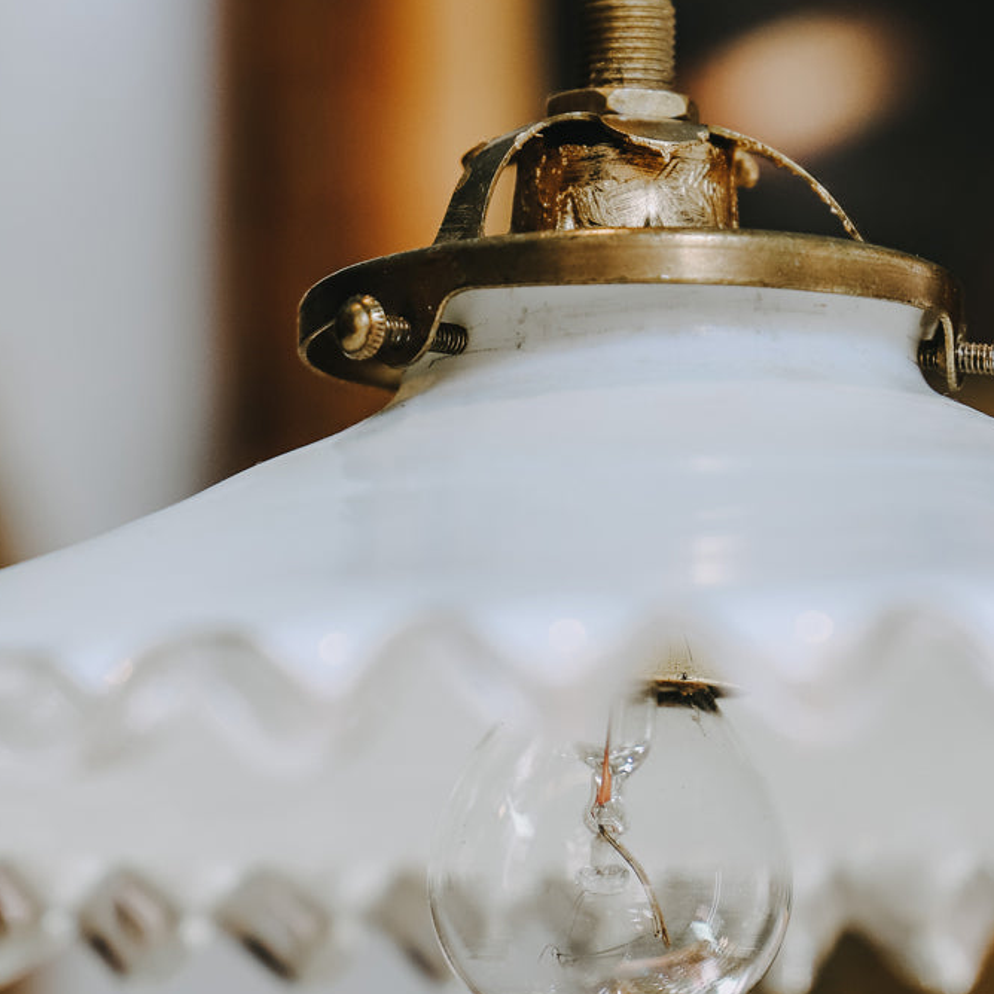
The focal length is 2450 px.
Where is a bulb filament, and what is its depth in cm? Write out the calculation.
Location: (618, 844)
Endpoints: (604, 735), (665, 948)
Size in pixels = sqrt((665 - 604)^2 + (948 - 735)^2) = 222 px
Actual size: about 3.0 cm
Depth = focal length * actual size / size in pixels = 2450 * 3.0 / 222 = 33.1 cm
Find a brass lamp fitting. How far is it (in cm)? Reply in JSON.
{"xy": [628, 225], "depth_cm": 28.3}
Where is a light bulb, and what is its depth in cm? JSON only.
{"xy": [613, 874], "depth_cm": 32.1}
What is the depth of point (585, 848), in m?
0.322
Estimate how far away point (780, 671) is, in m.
0.205
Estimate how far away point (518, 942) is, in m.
0.314
